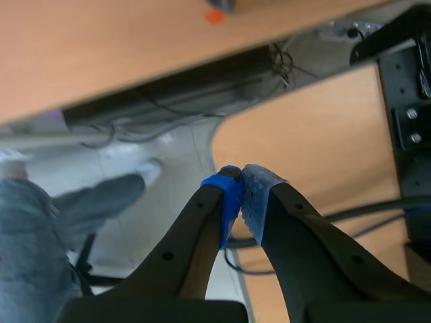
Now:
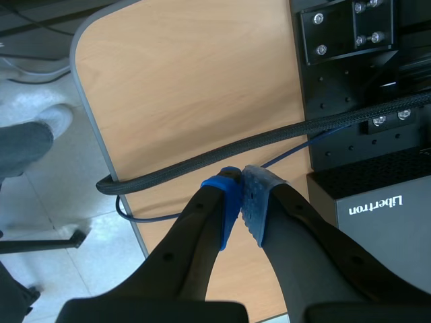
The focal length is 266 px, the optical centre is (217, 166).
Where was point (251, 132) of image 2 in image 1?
[349, 203]
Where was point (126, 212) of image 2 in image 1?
[236, 265]
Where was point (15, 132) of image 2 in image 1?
[121, 183]
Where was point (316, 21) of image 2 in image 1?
[410, 117]
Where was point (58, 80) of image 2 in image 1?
[153, 139]
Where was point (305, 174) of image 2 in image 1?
[402, 243]
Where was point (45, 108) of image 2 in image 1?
[141, 161]
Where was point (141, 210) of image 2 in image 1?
[248, 264]
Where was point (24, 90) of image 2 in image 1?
[126, 147]
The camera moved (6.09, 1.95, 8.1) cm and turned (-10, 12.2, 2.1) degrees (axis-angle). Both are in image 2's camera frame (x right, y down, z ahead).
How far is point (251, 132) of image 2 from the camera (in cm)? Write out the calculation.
Match in image 1: (349, 203)
Lens distortion: small
Without the rotation = (349, 203) rotated by (10, -12.2, -2.1) degrees = (284, 152)
Disparity in x = 284 − 251 = 33 px
Pixels from centre = 284 − 217 = 67 px
Depth = (focal length × move right − pixels from centre × move ahead) / disparity = (266 × 6.09 − 67 × 8.1) / 33 = (1619.94 − 542.7) / 33 = 1077.24 / 33 = 32.6 cm
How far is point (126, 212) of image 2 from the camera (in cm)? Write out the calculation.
Match in image 1: (236, 265)
Lens distortion: small
Without the rotation = (236, 265) rotated by (10, -12.2, -2.1) degrees = (182, 215)
Disparity in x = 182 − 126 = 56 px
Pixels from centre = 182 − 217 = -35 px
Depth = (focal length × move right − pixels from centre × move ahead) / disparity = (266 × 6.09 − (-35) × 8.1) / 56 = (1619.94 − (-283.5)) / 56 = 1903.44 / 56 = 34.0 cm
